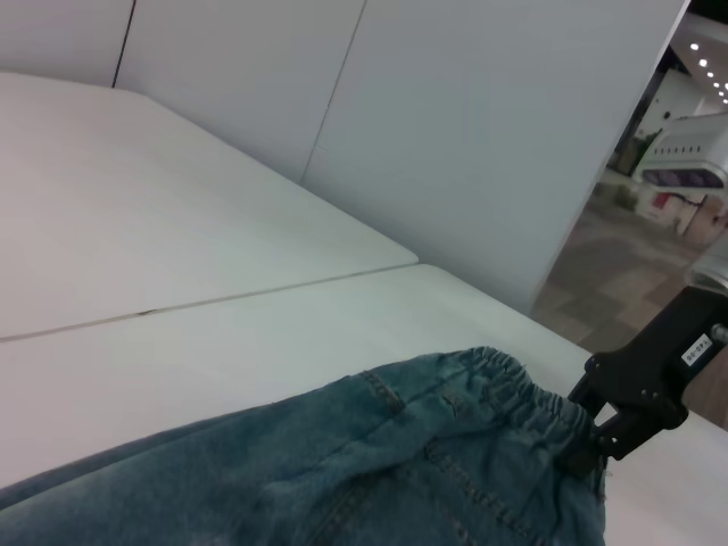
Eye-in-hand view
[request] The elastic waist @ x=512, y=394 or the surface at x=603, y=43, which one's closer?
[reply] the elastic waist @ x=512, y=394
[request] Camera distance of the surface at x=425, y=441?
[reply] 0.440 meters
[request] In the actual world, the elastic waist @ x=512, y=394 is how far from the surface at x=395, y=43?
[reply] 0.554 meters
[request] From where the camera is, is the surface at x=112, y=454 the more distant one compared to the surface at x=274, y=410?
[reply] no
